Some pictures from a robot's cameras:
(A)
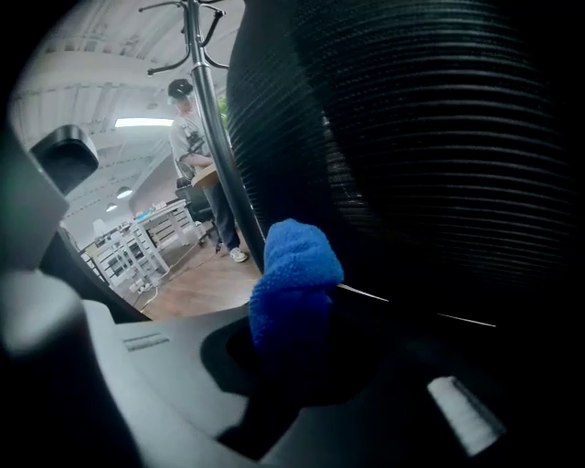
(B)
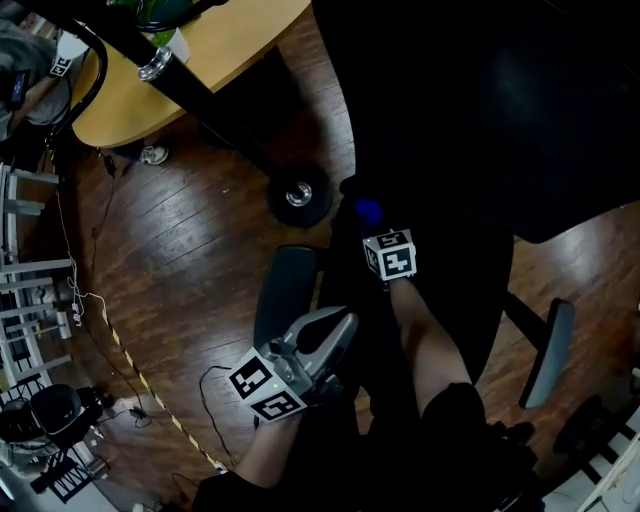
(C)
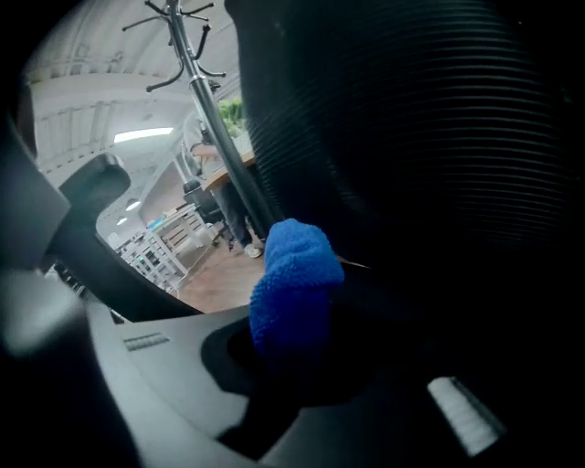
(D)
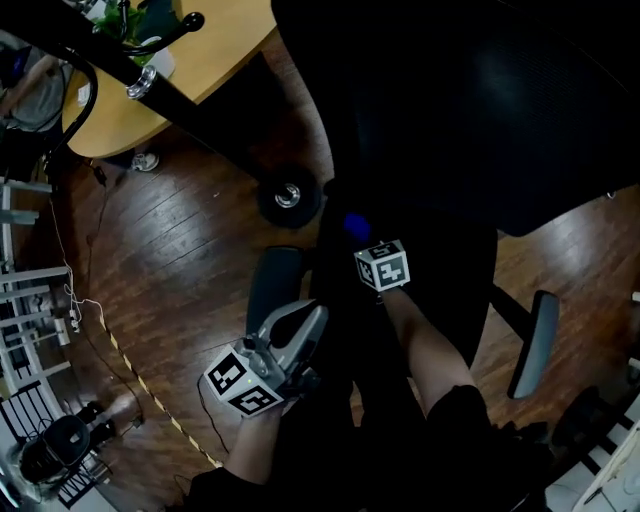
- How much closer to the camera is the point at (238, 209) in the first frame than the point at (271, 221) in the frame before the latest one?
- 6.7 cm
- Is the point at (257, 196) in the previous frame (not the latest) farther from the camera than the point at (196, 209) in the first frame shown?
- no
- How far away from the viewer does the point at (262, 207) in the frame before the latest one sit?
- approx. 38.3 cm
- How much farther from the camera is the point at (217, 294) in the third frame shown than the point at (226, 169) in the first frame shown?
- 73.4 cm
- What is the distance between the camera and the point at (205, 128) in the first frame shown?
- approx. 24.8 cm
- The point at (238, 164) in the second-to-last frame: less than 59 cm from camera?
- yes
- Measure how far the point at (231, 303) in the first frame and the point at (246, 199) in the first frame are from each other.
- approx. 78.3 cm
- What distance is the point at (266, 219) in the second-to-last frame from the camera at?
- approx. 39.6 cm
